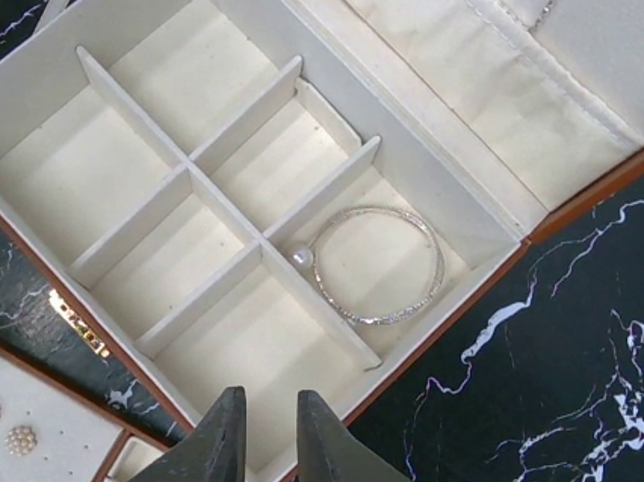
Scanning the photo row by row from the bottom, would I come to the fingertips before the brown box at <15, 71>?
Yes.
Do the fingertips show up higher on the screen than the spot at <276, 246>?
No.
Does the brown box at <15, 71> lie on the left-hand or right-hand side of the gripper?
Left.
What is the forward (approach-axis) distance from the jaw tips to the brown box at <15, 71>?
187 mm.
